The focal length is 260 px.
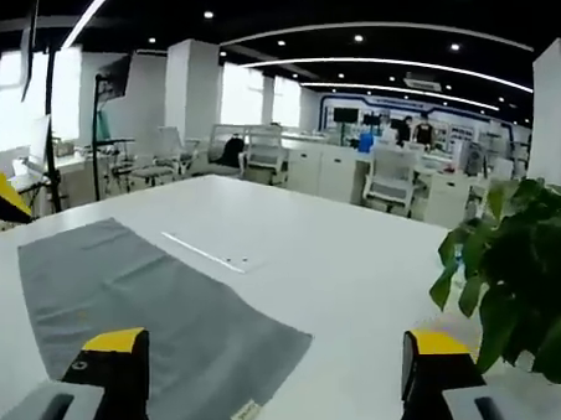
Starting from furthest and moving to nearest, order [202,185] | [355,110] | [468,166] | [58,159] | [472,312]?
[355,110] > [468,166] > [58,159] > [202,185] > [472,312]

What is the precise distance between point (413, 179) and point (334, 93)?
4713 mm

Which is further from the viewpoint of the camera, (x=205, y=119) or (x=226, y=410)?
(x=205, y=119)

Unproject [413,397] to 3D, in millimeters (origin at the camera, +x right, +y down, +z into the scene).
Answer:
(48, 65, 66)

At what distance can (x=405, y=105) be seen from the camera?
5775mm

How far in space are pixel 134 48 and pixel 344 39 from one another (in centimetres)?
402.9

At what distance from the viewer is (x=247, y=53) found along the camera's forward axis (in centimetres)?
515.5

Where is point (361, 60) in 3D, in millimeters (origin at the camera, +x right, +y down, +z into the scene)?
(1678, -3057, 4561)

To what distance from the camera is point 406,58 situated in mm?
4129

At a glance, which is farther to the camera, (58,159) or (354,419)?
(58,159)

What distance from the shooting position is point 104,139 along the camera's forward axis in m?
1.702

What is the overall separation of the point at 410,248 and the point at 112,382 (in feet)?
2.406

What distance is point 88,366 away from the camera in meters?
0.064

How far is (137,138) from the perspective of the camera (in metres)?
4.418

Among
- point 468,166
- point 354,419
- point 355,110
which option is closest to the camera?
point 354,419

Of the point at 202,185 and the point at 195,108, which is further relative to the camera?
the point at 195,108

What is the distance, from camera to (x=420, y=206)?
2.448 m

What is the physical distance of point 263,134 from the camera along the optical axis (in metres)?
3.053

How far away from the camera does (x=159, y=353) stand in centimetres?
29.3

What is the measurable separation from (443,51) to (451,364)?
5.169m

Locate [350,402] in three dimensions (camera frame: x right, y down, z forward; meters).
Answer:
(0.088, 0.229, 0.247)

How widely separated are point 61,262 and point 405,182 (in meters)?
2.575

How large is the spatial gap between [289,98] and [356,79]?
1.837m
